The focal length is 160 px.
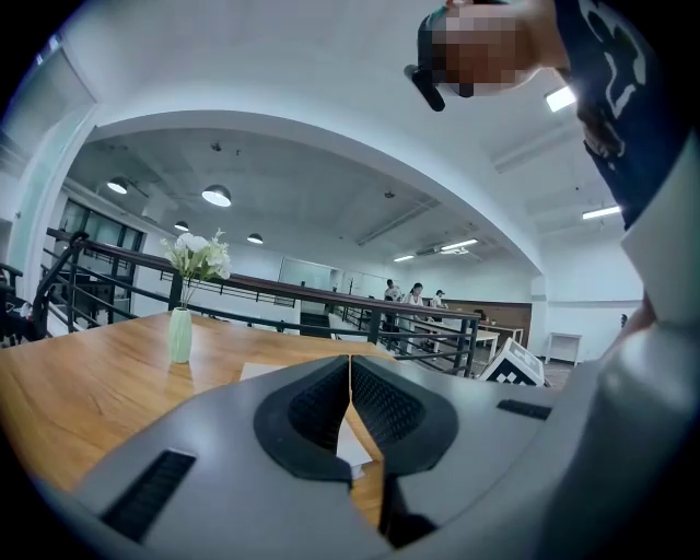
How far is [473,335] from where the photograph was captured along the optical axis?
4.866ft

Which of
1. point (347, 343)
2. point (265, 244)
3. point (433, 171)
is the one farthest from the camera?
point (265, 244)

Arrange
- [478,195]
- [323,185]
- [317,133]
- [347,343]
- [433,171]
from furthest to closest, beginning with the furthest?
[323,185]
[478,195]
[433,171]
[317,133]
[347,343]

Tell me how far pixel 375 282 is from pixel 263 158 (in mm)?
5149

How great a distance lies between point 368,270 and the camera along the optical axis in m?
6.375

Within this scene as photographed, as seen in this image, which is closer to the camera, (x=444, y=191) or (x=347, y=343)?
(x=347, y=343)

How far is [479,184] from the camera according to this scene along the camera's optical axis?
5.512 ft

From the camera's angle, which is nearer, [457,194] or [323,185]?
[457,194]

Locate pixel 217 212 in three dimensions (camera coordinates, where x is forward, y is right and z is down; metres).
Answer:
(4.882, -4.871, -2.405)

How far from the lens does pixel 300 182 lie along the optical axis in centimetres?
353.8

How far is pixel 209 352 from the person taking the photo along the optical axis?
0.375 metres

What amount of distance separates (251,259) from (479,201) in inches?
252.10

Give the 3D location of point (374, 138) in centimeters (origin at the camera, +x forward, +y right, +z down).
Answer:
(112.6, 20.5, -116.4)

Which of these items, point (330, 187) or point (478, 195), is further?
point (330, 187)

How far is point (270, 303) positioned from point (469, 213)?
6.709 meters

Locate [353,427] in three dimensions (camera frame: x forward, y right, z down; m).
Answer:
(0.248, 0.007, 0.280)

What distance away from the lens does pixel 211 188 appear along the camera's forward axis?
193.1cm

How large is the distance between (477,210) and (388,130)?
1287mm

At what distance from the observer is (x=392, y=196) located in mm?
2830

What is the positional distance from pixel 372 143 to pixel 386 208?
10.850 ft

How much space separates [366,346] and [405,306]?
1.885 ft

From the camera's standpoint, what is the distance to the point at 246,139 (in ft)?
6.968

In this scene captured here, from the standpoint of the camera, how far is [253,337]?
586mm
